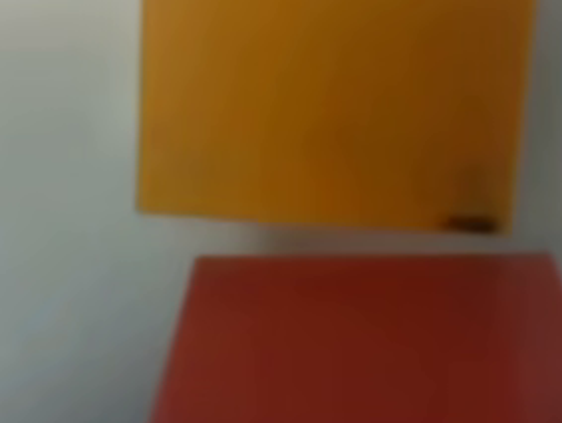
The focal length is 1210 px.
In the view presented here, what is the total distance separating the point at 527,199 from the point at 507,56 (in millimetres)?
55

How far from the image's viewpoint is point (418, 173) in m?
0.127

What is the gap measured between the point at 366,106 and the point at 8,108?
0.067 meters

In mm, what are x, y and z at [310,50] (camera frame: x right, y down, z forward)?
(3, -17, 124)

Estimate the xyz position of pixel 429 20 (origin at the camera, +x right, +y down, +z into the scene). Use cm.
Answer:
(1.5, -2.0, 12.4)

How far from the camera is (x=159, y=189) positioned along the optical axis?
127mm

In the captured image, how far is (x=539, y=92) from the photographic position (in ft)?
0.568

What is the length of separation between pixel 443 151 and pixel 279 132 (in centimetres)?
1.8

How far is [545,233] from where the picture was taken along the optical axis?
0.179m

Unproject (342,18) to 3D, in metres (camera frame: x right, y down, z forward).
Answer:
(0.006, -0.020, 0.124)

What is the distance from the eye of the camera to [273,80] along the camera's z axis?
0.125 meters

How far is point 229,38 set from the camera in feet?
0.406

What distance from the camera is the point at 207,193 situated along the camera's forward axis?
0.127 m

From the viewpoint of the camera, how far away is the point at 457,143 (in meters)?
0.127

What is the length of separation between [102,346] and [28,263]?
0.016 metres

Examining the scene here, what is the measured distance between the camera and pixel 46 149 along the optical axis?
174 mm
